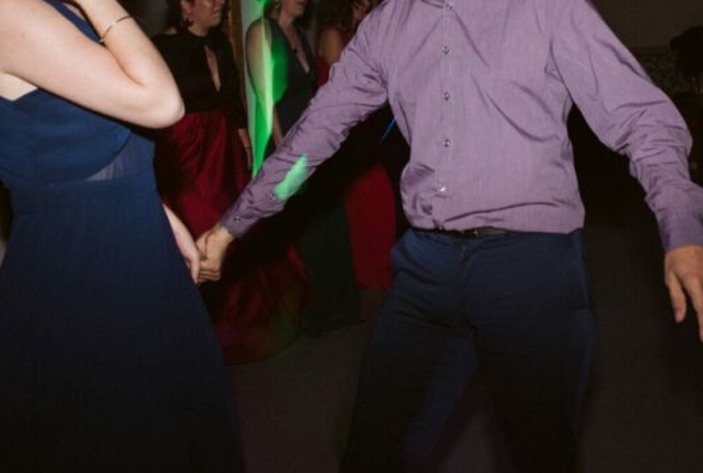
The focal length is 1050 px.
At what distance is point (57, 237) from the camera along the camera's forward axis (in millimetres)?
1545

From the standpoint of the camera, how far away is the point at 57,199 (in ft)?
5.08

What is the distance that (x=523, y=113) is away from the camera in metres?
1.91

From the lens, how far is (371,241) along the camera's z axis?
15.9 ft

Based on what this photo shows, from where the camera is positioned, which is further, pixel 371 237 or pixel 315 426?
pixel 371 237

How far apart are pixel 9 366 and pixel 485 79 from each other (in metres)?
0.96

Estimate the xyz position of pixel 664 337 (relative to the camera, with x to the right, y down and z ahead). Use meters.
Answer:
(1.19, 0.38, 4.07)

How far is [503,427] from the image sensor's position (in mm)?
1919

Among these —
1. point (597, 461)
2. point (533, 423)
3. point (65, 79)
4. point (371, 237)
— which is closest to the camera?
point (65, 79)

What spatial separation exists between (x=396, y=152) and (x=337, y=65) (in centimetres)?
248

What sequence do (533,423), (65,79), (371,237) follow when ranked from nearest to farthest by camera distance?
(65,79) < (533,423) < (371,237)

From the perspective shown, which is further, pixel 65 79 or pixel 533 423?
pixel 533 423

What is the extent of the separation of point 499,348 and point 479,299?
9 cm

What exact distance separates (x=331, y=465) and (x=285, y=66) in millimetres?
1879

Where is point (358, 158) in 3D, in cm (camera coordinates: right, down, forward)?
(3, -35, 477)

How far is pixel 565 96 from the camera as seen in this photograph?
1.94 metres

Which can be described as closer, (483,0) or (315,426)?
(483,0)

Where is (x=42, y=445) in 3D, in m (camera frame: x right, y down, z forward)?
(-0.46, 0.31, 1.57)

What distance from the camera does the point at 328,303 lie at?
4338 mm

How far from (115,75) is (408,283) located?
74cm

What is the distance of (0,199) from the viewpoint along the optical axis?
354 centimetres

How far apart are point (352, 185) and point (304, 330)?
756mm

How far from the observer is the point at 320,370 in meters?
3.90
